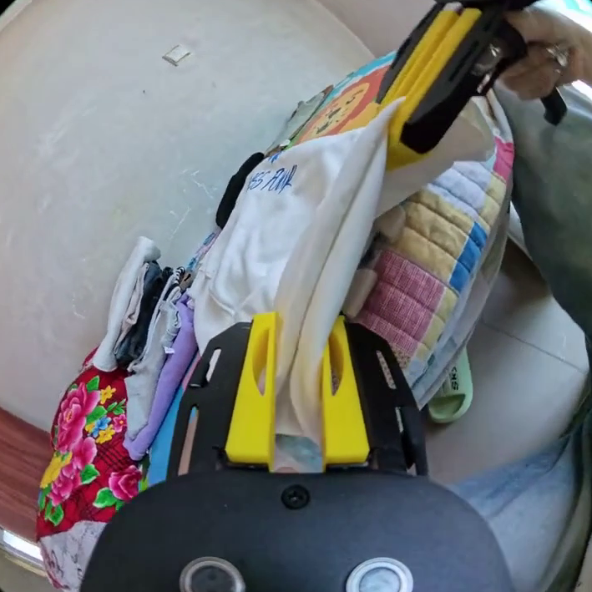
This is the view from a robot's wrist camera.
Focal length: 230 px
Compute the depth of the point at (433, 402) in camera coordinates. A rough figure will do. 692 mm.
Compute the depth of the point at (500, 410) in camera coordinates. A rough figure will do. 535 mm.
Compute the depth of the point at (179, 183) in camera coordinates. A rough figure will do. 1149 mm.
